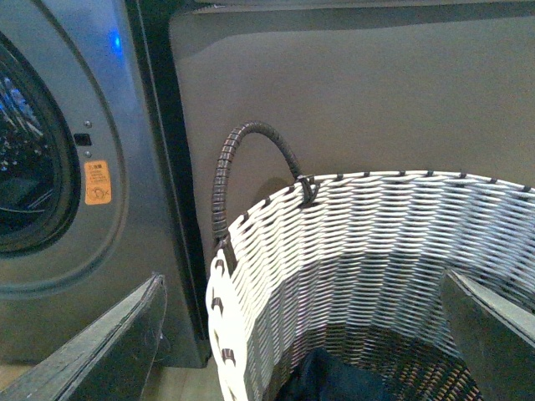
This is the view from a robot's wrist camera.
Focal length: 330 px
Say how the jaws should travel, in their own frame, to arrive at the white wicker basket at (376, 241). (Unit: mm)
120 millimeters to the right, 165 millimeters down and 243 millimeters forward.

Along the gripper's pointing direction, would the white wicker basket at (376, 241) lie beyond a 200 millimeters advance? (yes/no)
Yes.

